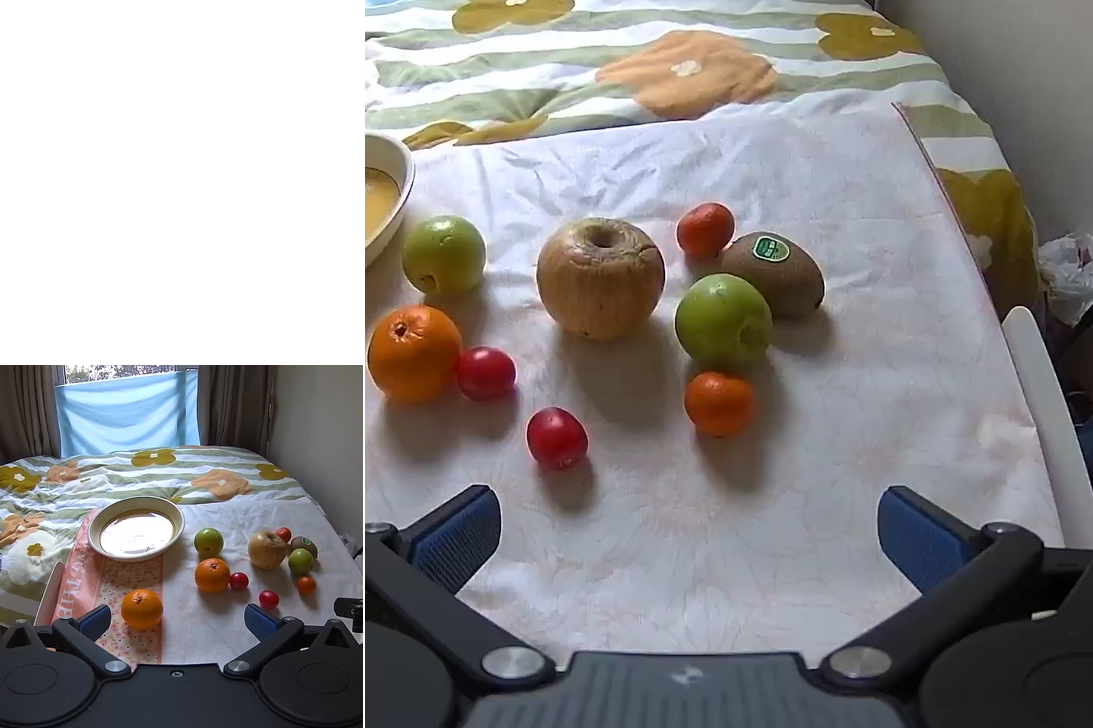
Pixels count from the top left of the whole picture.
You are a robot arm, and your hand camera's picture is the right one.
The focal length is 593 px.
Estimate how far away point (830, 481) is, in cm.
30.1
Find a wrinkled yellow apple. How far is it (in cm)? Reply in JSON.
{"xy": [599, 278], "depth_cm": 30.7}
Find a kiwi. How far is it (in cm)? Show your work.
Pixel: (777, 275)
Edge pixels: (739, 238), (816, 308)
Size in pixels = sqrt((816 - 739)^2 + (308 - 238)^2) = 104 px
Real size: about 6.3 cm
Depth = focal length * real size / size in pixels = 593 * 6.3 / 104 = 35.9 cm
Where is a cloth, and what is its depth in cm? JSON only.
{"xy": [756, 537], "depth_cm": 28.3}
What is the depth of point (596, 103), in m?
0.82
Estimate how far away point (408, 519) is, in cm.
28.3
